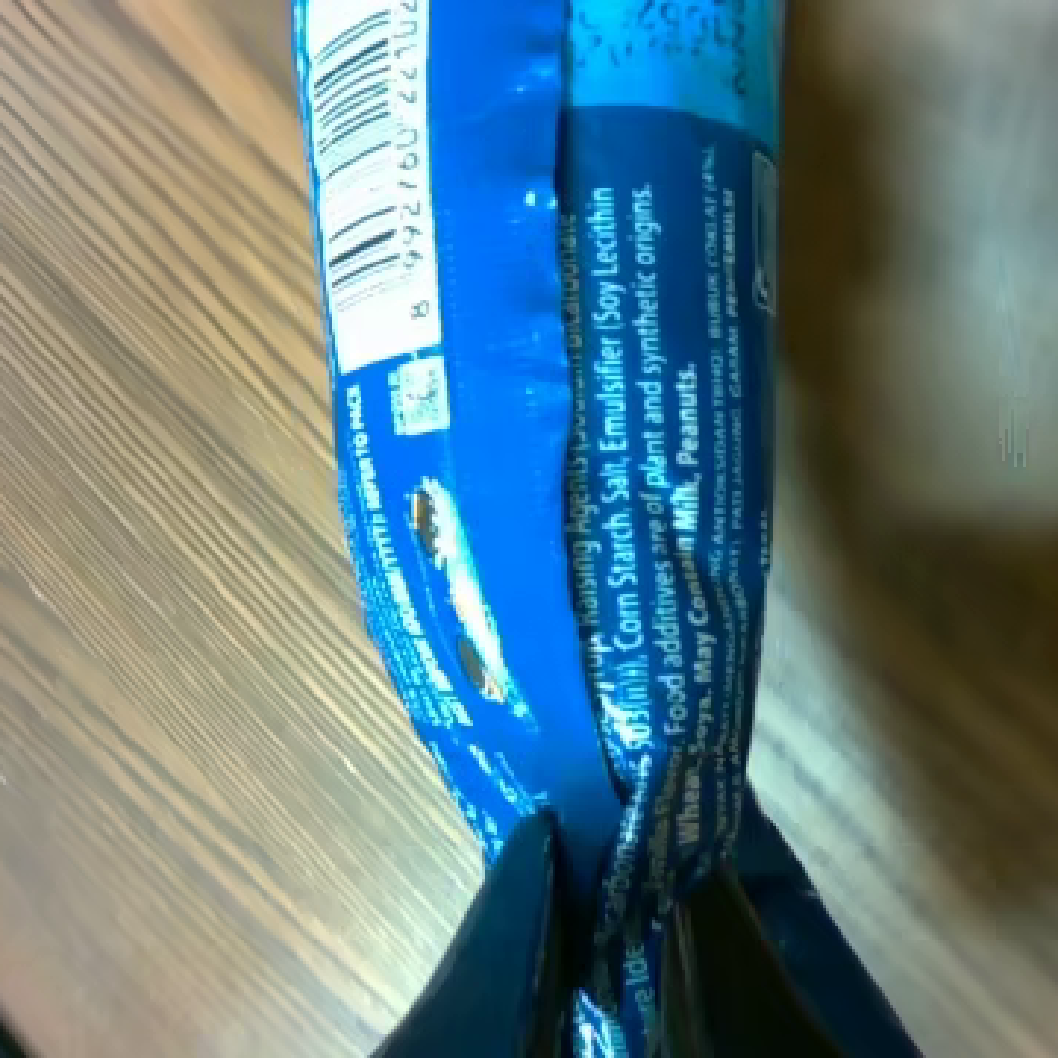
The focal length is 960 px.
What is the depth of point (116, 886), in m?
0.278
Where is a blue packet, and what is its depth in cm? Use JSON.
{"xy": [545, 133], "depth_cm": 7.6}
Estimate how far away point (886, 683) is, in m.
0.140
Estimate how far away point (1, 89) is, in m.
0.203
